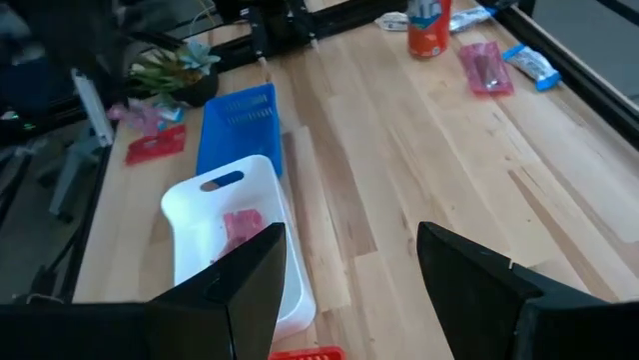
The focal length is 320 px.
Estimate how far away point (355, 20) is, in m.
0.633
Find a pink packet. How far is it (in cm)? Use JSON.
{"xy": [480, 55], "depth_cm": 50.4}
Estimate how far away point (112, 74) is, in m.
0.344
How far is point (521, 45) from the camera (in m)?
0.486
